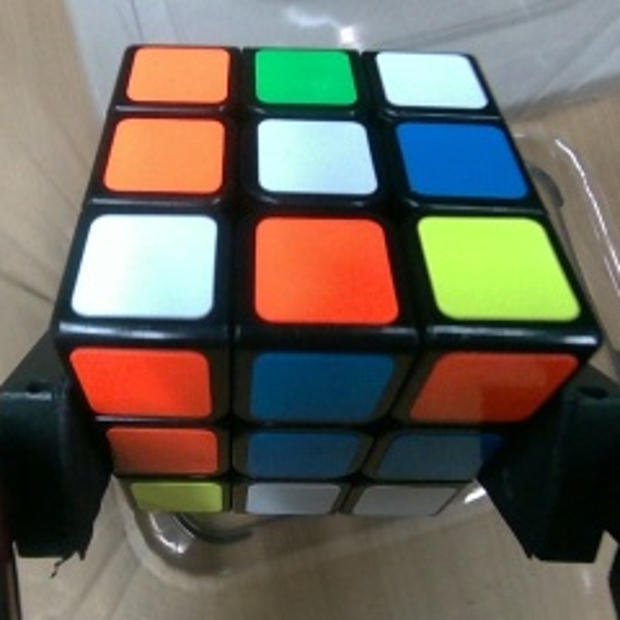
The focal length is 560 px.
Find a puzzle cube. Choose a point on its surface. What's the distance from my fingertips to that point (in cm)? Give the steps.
Where the fingertips would meet: pixel (273, 342), depth ≈ 11.2 cm
Puzzle cube: pixel (316, 259), depth ≈ 7.2 cm
Forward = object depth - fingertip depth = 7.2 - 11.2 = -4.0 cm
Right of the fingertips ≈ 0.2 cm
Down from the fingertips ≈ -1.3 cm
Straight-line distance = sqrt(forward^2 + right^2 + down^2) = sqrt((-4.0)^2 + 0.2^2 + (-1.3)^2) = 4.2 cm
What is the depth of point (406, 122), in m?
0.088
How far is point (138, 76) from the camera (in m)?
0.095
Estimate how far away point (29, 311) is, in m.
0.201
